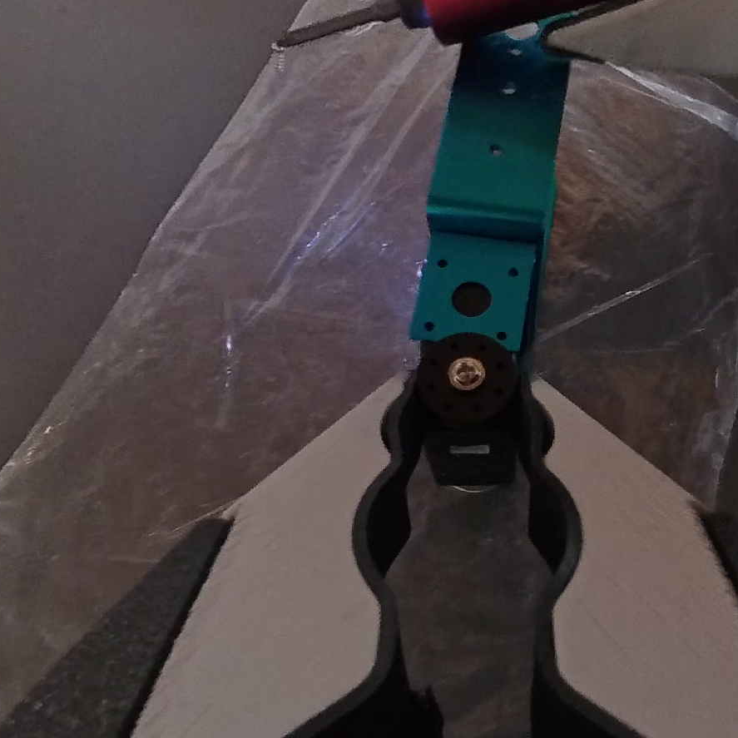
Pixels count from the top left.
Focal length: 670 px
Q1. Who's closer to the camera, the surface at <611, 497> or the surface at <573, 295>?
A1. surface at <611, 497>

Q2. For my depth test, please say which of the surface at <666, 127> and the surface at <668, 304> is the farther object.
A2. surface at <666, 127>

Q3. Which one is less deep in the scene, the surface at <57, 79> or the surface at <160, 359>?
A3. surface at <160, 359>

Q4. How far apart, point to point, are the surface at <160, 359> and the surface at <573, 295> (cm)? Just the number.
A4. 11.9

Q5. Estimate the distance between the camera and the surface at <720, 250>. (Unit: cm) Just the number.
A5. 19.5

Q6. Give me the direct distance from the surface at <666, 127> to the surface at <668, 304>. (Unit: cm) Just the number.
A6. 6.8

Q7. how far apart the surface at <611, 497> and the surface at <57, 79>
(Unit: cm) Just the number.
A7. 23.5

